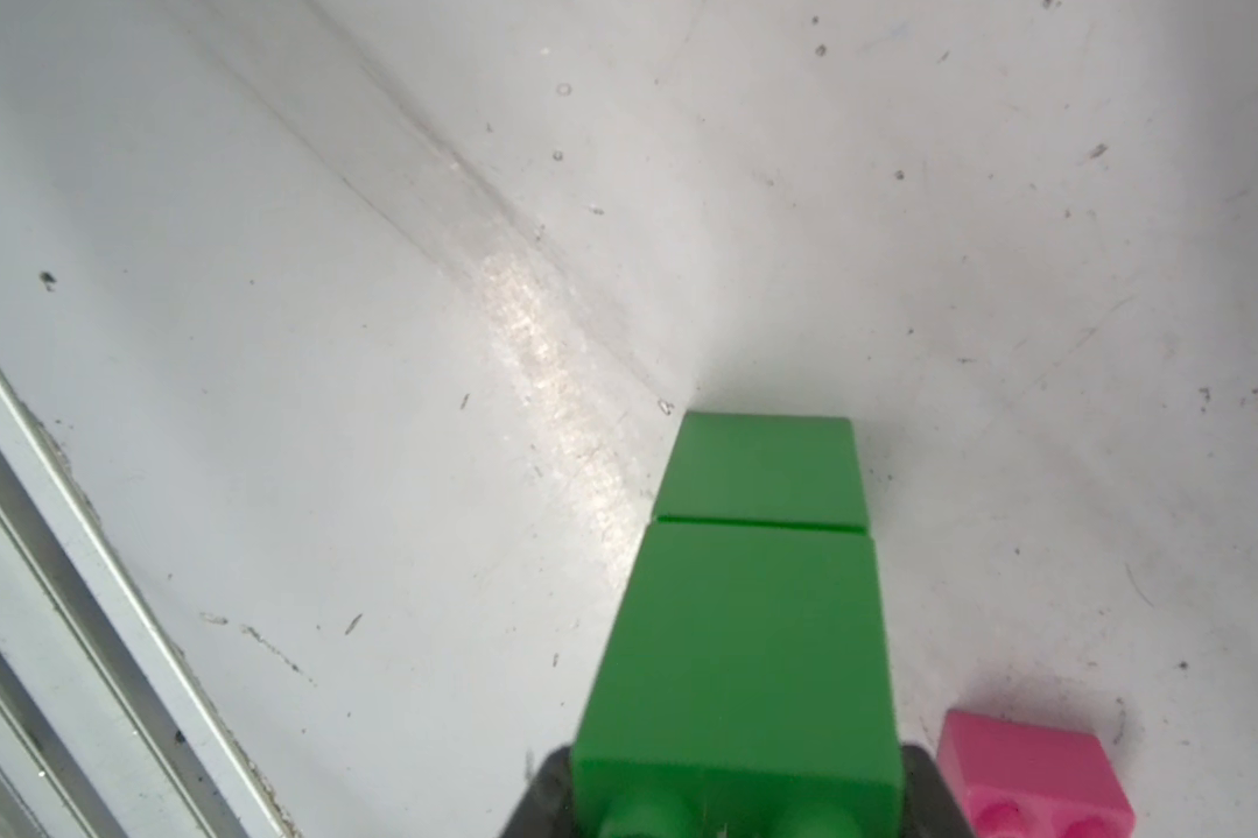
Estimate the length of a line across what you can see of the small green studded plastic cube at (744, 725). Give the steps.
Real span ≈ 3.1 cm
Edge pixels: (582, 720), (894, 730)
Span in pixels = sqrt((894 - 582)^2 + (730 - 720)^2) = 312 px
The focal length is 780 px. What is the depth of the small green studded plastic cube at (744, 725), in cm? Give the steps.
Distance from the camera = focal length * real span / span in pixels = 780 * 3.1 / 312 = 7.8 cm
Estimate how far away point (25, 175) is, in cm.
14.4
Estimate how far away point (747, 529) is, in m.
0.108
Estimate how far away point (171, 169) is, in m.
0.141
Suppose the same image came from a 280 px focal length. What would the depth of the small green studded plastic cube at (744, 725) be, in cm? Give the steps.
Distance from the camera = focal length * real span / span in pixels = 280 * 3.1 / 312 = 2.8 cm
